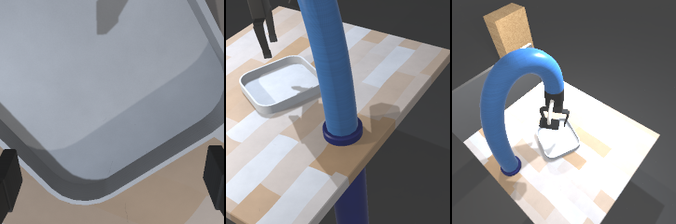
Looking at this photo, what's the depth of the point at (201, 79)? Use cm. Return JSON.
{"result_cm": 24.7}
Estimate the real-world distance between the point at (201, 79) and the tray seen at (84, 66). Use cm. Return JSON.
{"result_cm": 9.1}
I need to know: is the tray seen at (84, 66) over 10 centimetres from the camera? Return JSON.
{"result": true}
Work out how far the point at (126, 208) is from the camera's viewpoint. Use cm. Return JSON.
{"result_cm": 30.0}
